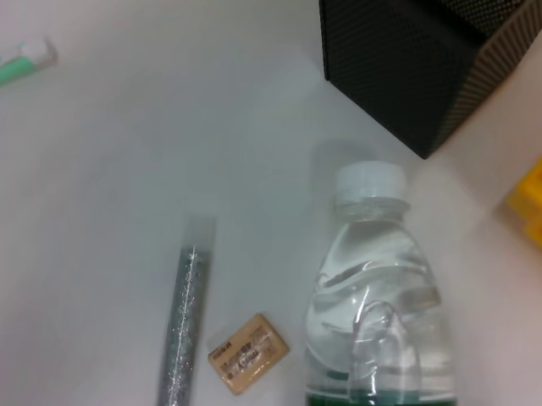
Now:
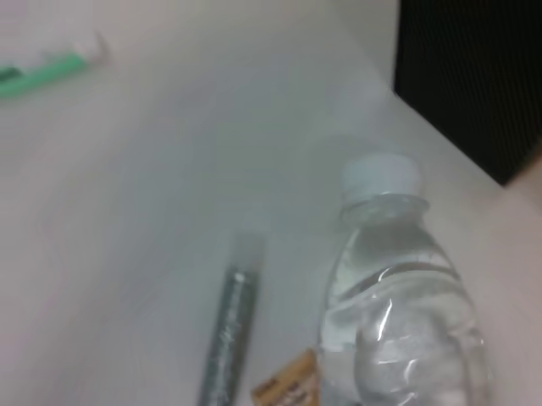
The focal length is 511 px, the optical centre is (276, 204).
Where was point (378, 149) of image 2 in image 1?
[312, 131]
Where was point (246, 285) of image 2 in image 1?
[200, 263]
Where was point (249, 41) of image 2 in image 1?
[190, 36]
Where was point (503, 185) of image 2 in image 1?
[422, 157]
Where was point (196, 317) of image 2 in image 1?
[157, 295]
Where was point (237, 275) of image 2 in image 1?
[192, 255]
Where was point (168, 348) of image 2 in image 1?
[133, 324]
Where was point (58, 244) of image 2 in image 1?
[23, 237]
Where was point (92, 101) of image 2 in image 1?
[45, 101]
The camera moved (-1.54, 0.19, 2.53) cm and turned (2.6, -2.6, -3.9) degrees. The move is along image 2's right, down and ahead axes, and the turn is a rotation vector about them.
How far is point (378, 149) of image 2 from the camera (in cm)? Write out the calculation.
Match in image 1: (312, 131)
Lens distortion: small
Without the rotation = (312, 131) rotated by (-2.6, 2.6, 3.9) degrees = (339, 158)
Shift in x = 339 - 378 = -39 px
Pixels from centre = 339 - 276 = 63 px
Depth = (focal length * move right - pixels from centre * move ahead) / shift = (511 * (-1.54) - 63 * 2.53) / (-39) = (-786.94 - 159.39) / (-39) = -946.33 / (-39) = 24.3 cm
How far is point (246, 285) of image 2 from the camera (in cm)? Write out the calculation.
Match in image 1: (200, 263)
Lens distortion: small
Without the rotation = (200, 263) rotated by (-2.6, 2.6, 3.9) degrees = (219, 282)
Shift in x = 219 - 246 = -27 px
Pixels from centre = 219 - 276 = -57 px
Depth = (focal length * move right - pixels from centre * move ahead) / shift = (511 * (-1.54) - (-57) * 2.53) / (-27) = (-786.94 - (-144.21)) / (-27) = -642.73 / (-27) = 23.8 cm
